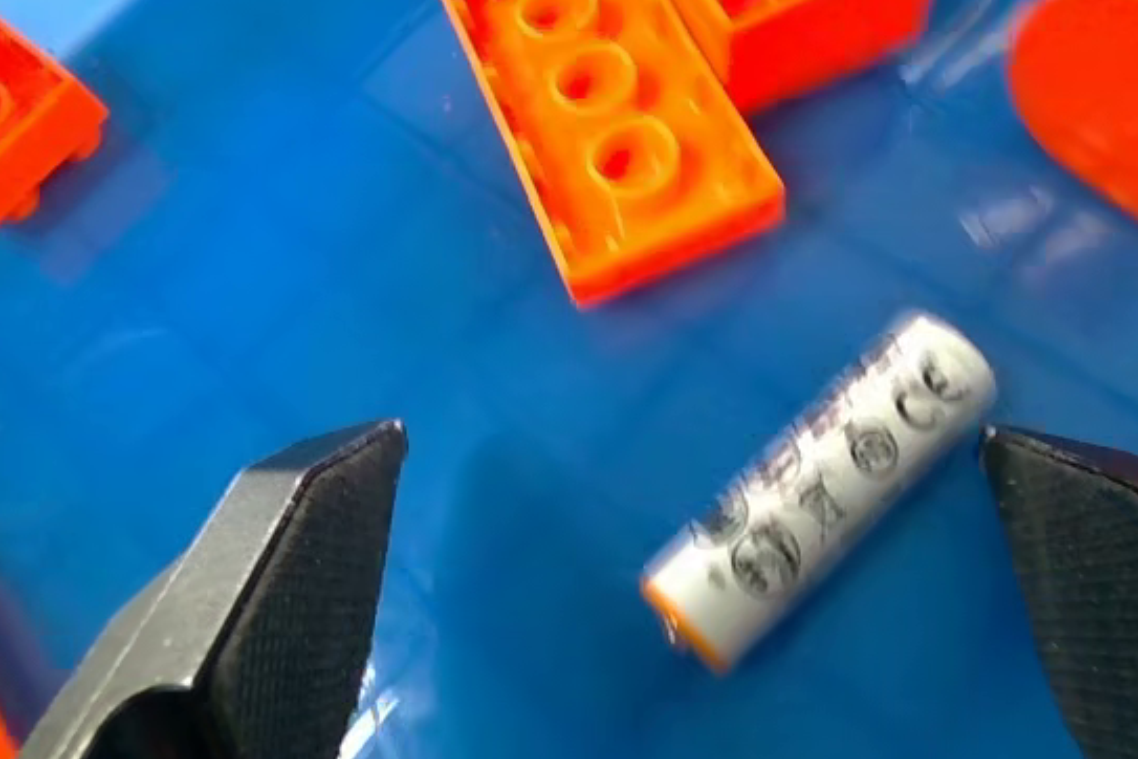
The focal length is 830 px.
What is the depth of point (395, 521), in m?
0.117
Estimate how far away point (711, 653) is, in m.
0.096
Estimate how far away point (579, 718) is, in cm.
10.2
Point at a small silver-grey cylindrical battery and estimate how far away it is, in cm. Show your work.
Location: (918, 391)
Edge pixels: (773, 440), (862, 531)
Span in pixels = √((862 − 773)² + (531 − 440)²) = 127 px
Real span ≈ 1.5 cm
Distance from the camera = focal length × real span / span in pixels = 830 × 1.5 / 127 = 9.8 cm
